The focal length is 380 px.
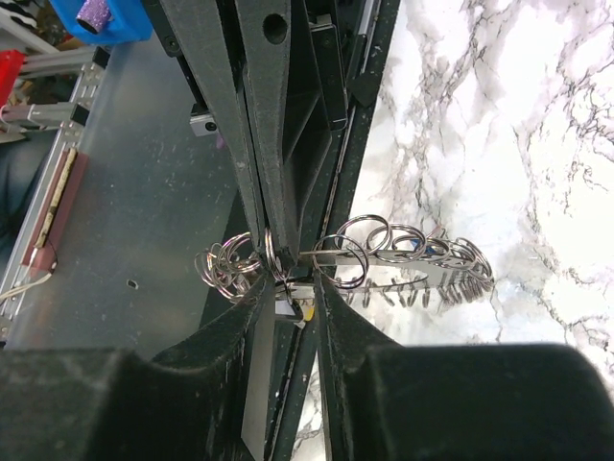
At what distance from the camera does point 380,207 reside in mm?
383

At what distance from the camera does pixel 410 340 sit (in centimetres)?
33.9

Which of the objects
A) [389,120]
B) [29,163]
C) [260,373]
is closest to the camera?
[260,373]

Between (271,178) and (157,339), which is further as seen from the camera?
(157,339)

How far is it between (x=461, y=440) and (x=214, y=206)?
47.5cm

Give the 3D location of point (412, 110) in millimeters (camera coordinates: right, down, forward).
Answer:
(108, -128, 396)

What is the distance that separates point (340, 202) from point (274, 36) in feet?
0.948

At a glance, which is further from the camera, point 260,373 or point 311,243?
point 311,243

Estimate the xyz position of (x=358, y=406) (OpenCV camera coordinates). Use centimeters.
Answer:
(0.6, 2.2, 4.7)

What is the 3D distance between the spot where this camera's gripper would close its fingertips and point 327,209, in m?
0.269

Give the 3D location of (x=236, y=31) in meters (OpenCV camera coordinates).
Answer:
(-0.025, -0.070, 0.129)

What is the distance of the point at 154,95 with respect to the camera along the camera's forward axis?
59.9cm

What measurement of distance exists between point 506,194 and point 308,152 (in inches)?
9.41

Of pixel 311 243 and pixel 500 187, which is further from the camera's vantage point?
pixel 311 243

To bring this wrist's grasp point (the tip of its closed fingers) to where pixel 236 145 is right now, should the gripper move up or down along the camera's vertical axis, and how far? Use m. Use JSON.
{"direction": "up", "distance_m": 0.050}

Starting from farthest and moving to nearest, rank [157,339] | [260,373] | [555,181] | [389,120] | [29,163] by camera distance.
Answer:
[29,163] > [157,339] > [389,120] > [555,181] > [260,373]

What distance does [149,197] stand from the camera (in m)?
0.542

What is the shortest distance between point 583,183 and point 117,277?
1.821 feet

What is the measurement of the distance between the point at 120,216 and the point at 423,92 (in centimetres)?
45.2

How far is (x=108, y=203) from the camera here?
0.579m

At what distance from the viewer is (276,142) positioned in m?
0.130

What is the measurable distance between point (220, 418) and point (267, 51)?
4.32 inches

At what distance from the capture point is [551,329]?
0.966 feet

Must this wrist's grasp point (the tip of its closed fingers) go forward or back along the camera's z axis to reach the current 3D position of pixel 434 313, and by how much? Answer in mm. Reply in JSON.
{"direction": "forward", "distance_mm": 187}

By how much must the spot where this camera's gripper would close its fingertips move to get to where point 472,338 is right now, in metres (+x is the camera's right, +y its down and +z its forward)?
(0.144, 0.070, 0.168)

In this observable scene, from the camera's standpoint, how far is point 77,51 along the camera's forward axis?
0.699 meters

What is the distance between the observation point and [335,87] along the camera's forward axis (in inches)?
6.74
